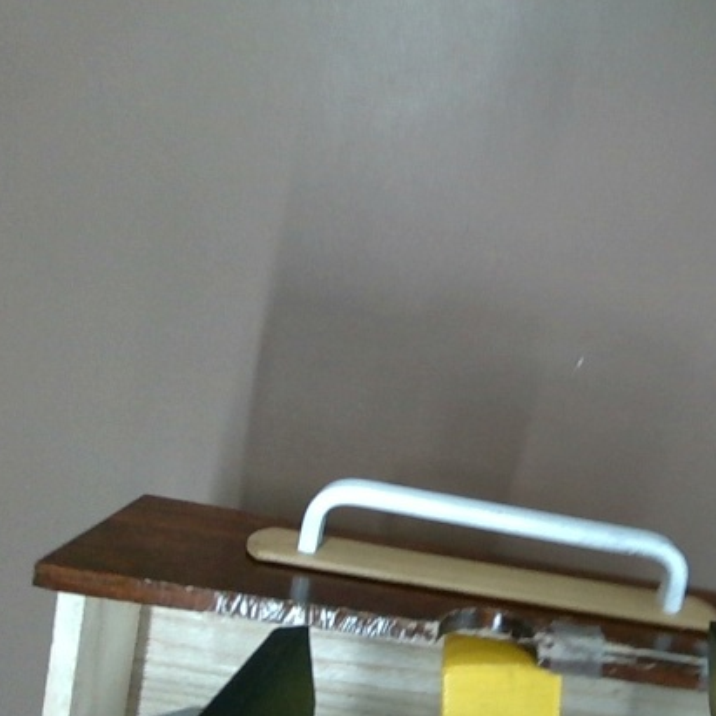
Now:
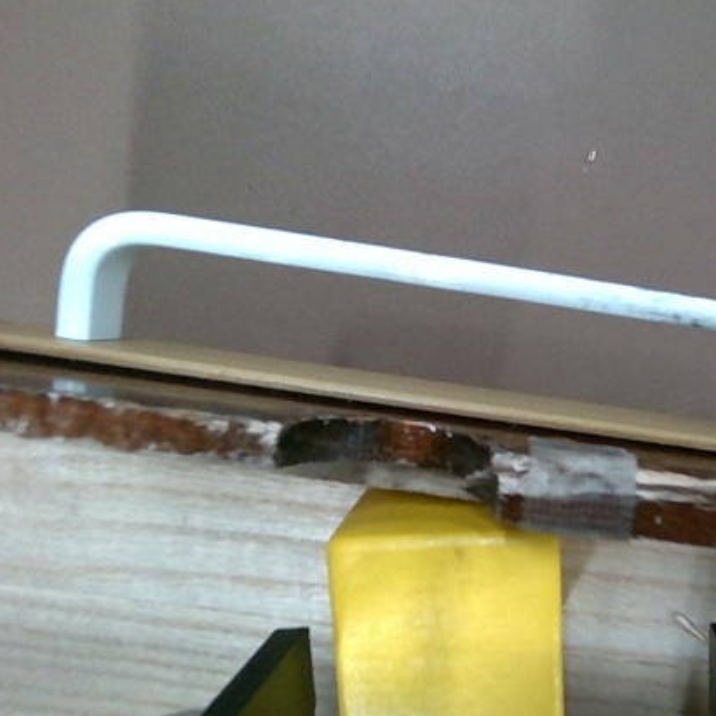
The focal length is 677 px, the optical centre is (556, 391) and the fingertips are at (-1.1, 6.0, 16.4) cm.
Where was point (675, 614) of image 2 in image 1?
[615, 691]
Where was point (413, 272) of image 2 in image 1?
[491, 520]
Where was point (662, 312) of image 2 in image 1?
[620, 547]
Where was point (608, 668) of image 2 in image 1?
out of view
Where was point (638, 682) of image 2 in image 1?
out of view
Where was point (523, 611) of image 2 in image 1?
[541, 700]
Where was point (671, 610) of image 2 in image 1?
[614, 684]
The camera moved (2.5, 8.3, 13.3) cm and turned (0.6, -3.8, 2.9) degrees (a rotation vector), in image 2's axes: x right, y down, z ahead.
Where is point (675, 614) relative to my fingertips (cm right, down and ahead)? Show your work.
Match in image 1: (615, 691)
Lens distortion: small
Without the rotation = (615, 691) rotated by (-0.6, 3.8, -2.9) degrees = (676, 698)
Disparity in y = 698 - 614 = 84 px
Pixels from centre = 698 - 391 = 307 px
Depth = (focal length * move down - pixels from centre * move ahead) / disparity = (677 * 8.3 - 307 * 13.3) / 84 = (5619.1 - 4083.1) / 84 = 1536 / 84 = 18.3 cm
Right of the camera = (x - centre x) * depth / focal length = (675 - 556) * 18.3 / 677 = 3.2 cm
Down from the camera = (y - centre y) * depth / focal length = (614 - 391) * 18.3 / 677 = 6.0 cm
Offset = (right, down, depth) - fingertips = (3.2, 6.0, 18.3) - (-1.1, 6.0, 16.4) = (4.3, 0.0, 1.9) cm
Between the fingers? no
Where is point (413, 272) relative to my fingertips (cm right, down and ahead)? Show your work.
Match in image 1: (491, 520)
Lens distortion: small
Without the rotation = (491, 520) rotated by (-0.6, 3.8, -2.9) degrees = (543, 529)
Disparity in y = 529 - 272 = 257 px
Pixels from centre = 529 - 391 = 138 px
Depth = (focal length * move down - pixels from centre * move ahead) / disparity = (677 * 8.3 - 138 * 13.3) / 257 = (5619.1 - 1835.4) / 257 = 3783.7 / 257 = 14.7 cm
Right of the camera = (x - centre x) * depth / focal length = (413 - 556) * 14.7 / 677 = -3.1 cm
Down from the camera = (y - centre y) * depth / focal length = (272 - 391) * 14.7 / 677 = -2.6 cm
Offset = (right, down, depth) - fingertips = (-3.1, -2.6, 14.7) - (-1.1, 6.0, 16.4) = (-2.0, -8.6, -1.7) cm
Between the fingers? no
